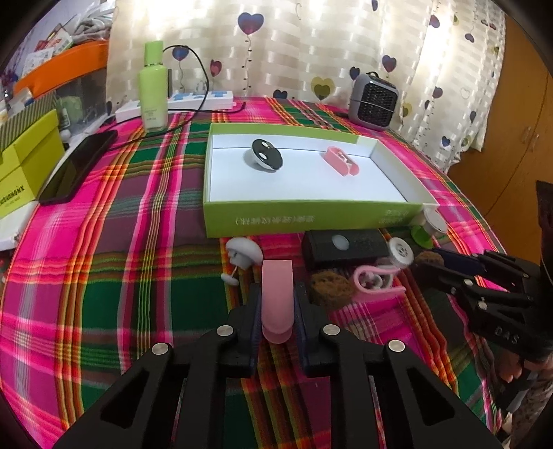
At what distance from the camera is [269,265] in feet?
0.402

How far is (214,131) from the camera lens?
0.734ft

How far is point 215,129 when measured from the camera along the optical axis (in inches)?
8.76

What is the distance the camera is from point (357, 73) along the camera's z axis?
461 mm

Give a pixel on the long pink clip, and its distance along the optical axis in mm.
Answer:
[277, 277], 118 mm

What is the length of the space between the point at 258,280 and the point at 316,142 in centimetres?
20.7

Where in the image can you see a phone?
(76, 165)

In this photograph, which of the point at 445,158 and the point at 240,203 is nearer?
the point at 240,203

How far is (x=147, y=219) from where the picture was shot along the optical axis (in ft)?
0.522

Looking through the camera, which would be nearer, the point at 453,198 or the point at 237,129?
the point at 237,129

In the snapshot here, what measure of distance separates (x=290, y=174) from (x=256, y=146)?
0.159ft

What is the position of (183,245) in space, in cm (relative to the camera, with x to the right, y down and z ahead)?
(-6.9, 0.8, 14.9)

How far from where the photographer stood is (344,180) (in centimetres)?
23.8

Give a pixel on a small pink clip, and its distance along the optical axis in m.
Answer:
[343,160], 0.245 m

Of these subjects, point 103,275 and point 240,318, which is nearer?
point 240,318

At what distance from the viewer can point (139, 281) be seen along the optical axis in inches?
4.87

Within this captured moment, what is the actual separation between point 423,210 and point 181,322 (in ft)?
0.770

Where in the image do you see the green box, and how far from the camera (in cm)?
[311,217], 15.9 cm

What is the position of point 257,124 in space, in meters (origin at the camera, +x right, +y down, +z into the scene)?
(-0.023, -0.132, 0.231)

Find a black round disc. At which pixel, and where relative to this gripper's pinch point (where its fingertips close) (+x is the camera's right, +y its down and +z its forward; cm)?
[267,153], offset (-0.9, -12.1, 8.5)

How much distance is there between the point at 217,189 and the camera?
192 millimetres

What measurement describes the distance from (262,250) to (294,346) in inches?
2.85
